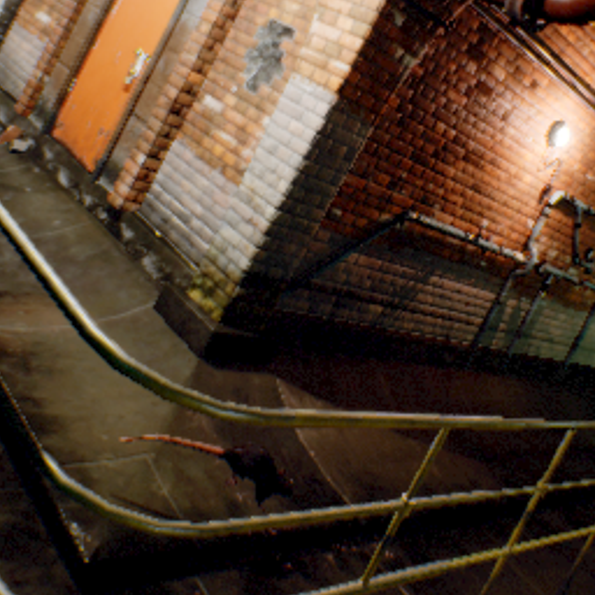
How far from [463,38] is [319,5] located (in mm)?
1251

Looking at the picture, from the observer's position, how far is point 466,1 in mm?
4581

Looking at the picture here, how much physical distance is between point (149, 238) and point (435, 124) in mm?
2344

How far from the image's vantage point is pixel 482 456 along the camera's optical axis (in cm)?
652

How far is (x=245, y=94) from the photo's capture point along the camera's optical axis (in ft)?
17.8

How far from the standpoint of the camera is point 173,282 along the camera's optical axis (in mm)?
5469

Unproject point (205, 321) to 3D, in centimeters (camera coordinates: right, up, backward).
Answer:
(-56, -11, -488)

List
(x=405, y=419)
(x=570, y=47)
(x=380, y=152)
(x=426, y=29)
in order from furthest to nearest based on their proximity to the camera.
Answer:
1. (x=570, y=47)
2. (x=380, y=152)
3. (x=426, y=29)
4. (x=405, y=419)

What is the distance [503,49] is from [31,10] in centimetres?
538

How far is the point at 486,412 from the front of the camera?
7267 millimetres

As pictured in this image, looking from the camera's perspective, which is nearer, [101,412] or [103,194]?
[101,412]

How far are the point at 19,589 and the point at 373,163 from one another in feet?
11.1

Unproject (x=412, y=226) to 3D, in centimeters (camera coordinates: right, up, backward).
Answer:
(95, 61, -602)

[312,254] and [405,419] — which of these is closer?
[405,419]

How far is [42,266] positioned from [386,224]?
3.58 metres

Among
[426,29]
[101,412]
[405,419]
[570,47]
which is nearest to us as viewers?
[405,419]

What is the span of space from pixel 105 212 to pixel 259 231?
192cm

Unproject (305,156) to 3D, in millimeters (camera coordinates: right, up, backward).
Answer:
(62, 913, -4639)

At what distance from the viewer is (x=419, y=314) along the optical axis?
6.72m

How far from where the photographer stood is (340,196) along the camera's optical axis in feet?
17.4

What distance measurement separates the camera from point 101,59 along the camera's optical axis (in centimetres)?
677

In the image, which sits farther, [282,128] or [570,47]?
[570,47]

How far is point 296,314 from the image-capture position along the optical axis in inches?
221
